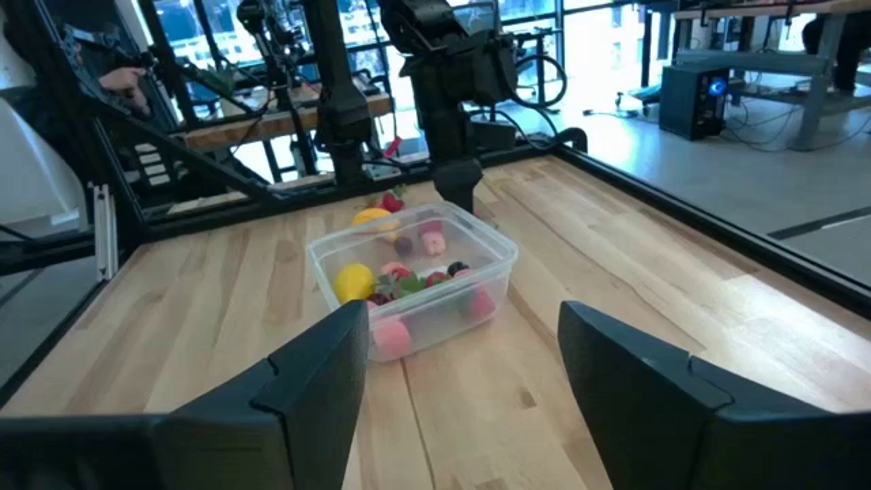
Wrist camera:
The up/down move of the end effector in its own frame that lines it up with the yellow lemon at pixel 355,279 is 5.0 inches down.
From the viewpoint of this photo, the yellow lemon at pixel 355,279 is 17.1 inches away.
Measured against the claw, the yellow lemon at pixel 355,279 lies left.
